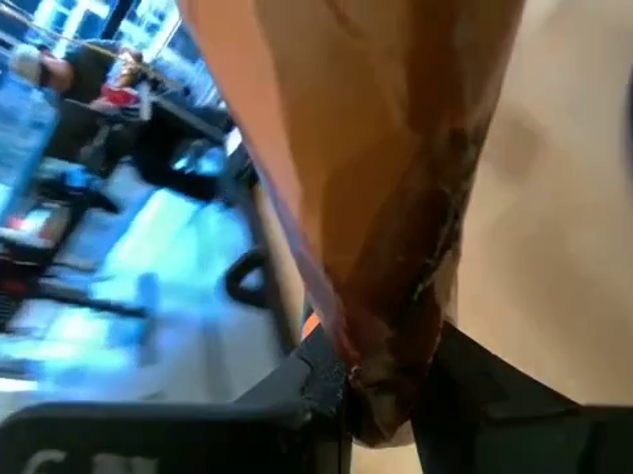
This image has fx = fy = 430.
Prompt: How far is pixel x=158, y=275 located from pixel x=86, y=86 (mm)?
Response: 1390 mm.

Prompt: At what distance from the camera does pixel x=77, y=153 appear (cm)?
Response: 197.5 cm.

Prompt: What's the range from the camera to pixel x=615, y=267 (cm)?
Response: 24.8 cm.

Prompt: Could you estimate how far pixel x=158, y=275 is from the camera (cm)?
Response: 296.7 cm.

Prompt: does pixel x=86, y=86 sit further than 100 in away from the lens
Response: No.

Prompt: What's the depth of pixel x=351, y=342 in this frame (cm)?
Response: 6.6 cm.

